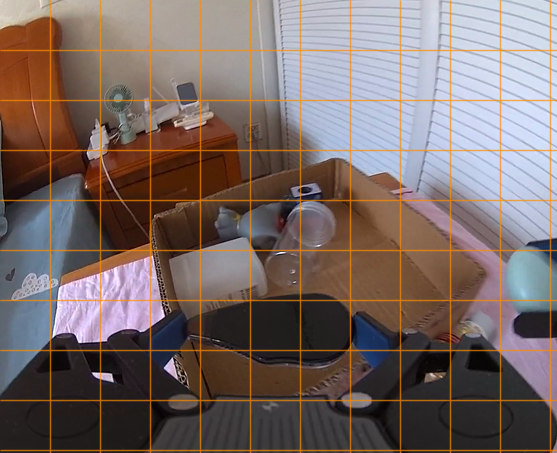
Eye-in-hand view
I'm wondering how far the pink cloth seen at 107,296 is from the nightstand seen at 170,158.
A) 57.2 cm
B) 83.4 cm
A) 57.2 cm
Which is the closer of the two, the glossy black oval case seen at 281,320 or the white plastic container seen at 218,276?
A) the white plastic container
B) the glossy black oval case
B) the glossy black oval case
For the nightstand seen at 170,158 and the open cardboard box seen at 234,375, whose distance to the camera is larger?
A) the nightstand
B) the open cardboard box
A) the nightstand
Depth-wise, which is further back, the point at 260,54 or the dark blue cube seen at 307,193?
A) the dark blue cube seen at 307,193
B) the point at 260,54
B) the point at 260,54
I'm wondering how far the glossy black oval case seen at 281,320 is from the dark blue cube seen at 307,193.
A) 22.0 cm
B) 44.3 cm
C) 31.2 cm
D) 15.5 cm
A) 22.0 cm
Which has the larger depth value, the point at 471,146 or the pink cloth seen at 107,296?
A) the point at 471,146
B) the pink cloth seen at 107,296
A) the point at 471,146
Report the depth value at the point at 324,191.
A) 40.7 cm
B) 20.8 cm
A) 40.7 cm
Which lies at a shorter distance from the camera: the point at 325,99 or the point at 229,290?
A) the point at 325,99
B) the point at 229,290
B) the point at 229,290
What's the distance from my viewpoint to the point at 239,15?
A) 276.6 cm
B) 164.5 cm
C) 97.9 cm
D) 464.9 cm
C) 97.9 cm
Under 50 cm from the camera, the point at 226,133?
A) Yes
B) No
B) No
